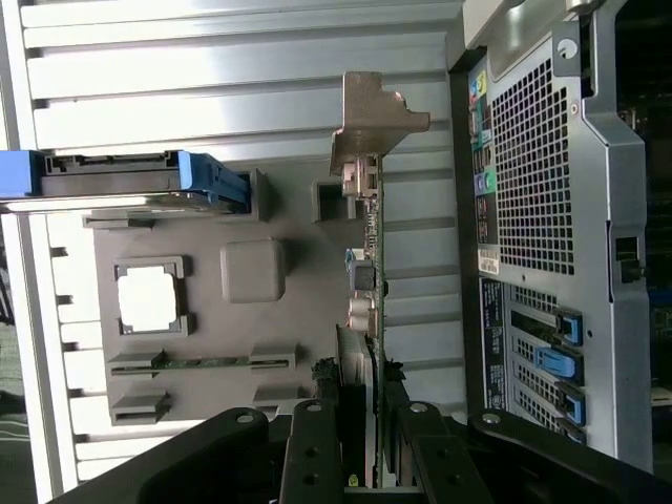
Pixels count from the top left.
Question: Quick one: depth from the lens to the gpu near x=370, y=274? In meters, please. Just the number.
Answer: 0.149

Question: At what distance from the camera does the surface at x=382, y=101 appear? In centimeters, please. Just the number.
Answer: 11.6

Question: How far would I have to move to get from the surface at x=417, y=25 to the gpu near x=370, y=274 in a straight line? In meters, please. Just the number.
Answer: 0.269

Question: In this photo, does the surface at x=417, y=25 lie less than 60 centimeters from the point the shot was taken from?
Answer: yes

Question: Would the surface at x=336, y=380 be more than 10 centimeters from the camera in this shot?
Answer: yes

